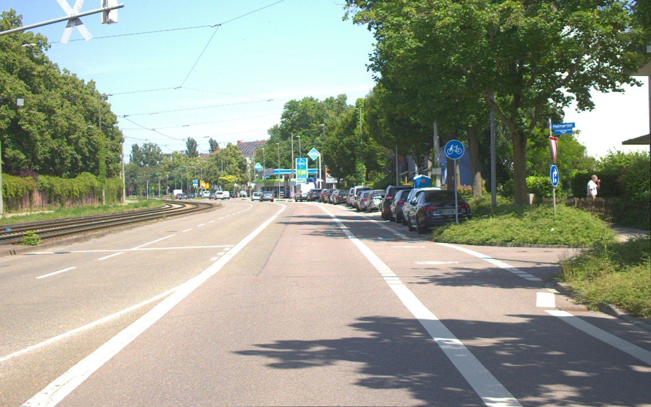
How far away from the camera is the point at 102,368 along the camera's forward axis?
32.5ft

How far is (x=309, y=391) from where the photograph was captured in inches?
347

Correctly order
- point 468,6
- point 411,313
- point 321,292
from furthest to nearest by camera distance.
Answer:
point 468,6 → point 321,292 → point 411,313

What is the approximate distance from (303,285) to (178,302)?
130 inches

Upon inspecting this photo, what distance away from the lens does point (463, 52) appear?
3456 cm

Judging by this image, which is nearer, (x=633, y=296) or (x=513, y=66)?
(x=633, y=296)

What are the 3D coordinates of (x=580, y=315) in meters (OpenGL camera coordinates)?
(3.26, -1.46, -14.72)

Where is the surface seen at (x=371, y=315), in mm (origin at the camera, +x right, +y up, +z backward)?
(592, -1428, -14338)

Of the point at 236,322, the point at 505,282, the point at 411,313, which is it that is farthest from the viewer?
the point at 505,282

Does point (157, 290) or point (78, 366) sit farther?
point (157, 290)

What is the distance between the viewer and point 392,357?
10.8m

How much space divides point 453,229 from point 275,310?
2087 cm

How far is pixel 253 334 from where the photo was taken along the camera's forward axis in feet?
40.0

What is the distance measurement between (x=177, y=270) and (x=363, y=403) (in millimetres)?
14154

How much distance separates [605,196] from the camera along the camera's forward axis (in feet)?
141

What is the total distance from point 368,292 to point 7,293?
555 centimetres

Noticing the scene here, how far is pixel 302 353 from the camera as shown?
1078cm

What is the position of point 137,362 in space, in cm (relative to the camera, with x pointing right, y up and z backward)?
(-162, -142, -1015)

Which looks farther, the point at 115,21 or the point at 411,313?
the point at 115,21

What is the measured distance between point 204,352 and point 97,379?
171 cm

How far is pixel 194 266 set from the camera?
76.0 feet

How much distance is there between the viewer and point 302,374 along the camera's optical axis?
380 inches

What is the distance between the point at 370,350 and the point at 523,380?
83.0 inches
